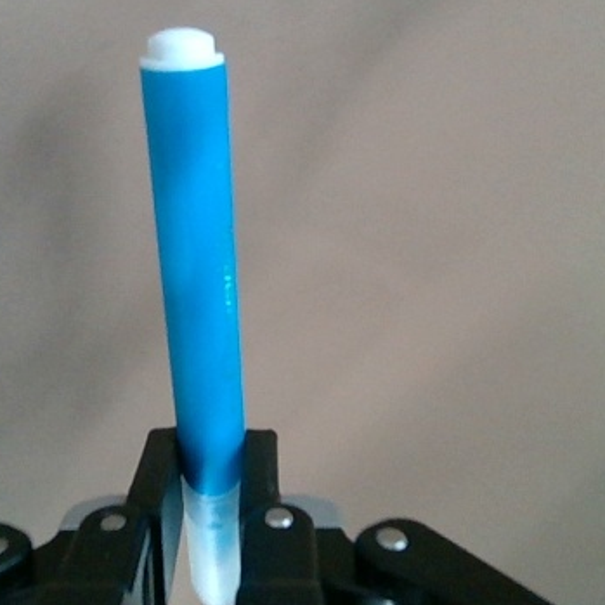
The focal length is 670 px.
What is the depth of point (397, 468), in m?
0.383
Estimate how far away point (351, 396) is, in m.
0.339
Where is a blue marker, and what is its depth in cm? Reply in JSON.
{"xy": [191, 281], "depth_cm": 12.9}
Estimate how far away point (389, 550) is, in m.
0.106
